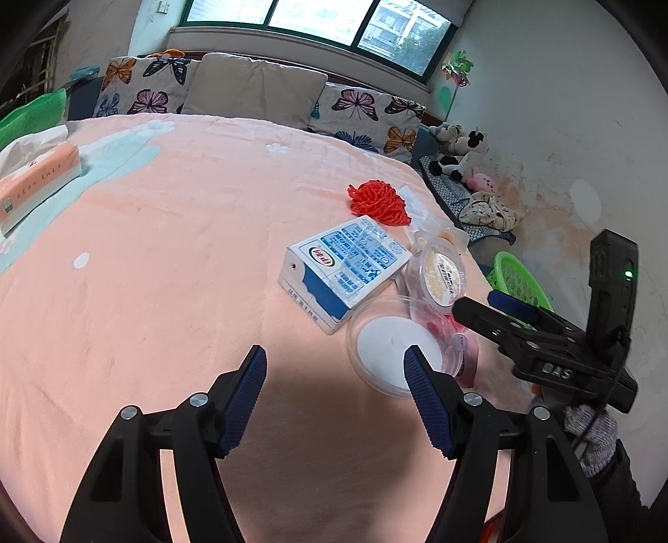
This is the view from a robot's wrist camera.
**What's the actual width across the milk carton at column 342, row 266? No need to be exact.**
6 centimeters

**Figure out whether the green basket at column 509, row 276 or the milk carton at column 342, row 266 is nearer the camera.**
the milk carton

